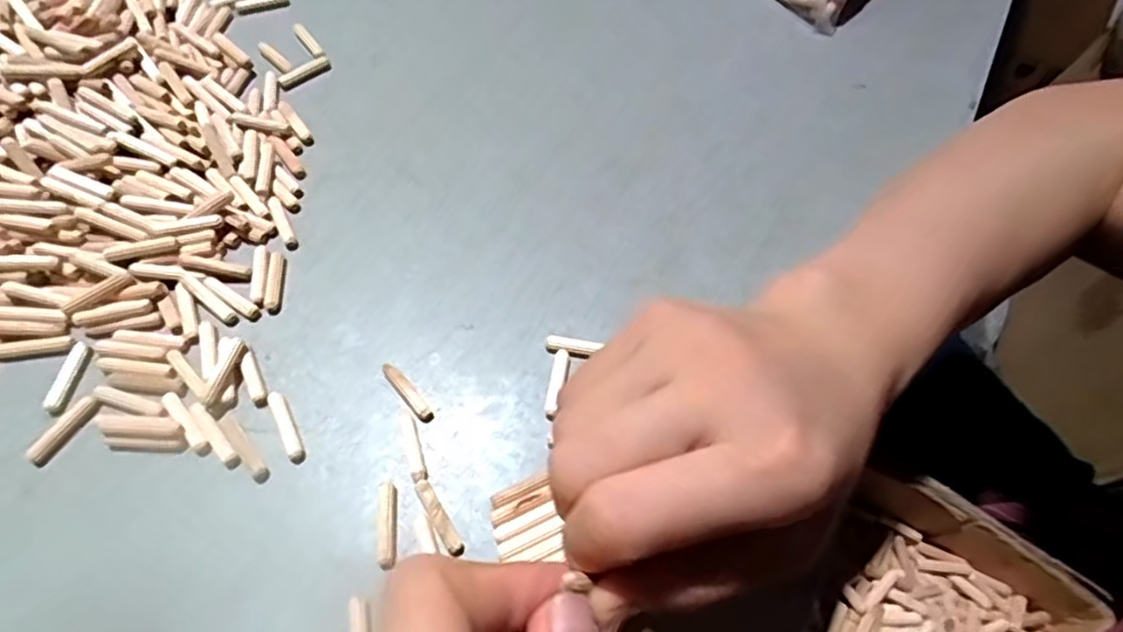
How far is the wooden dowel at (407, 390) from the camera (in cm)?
26.5
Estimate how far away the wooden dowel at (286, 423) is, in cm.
25.7
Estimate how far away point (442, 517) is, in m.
0.240
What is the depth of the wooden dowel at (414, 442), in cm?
25.4
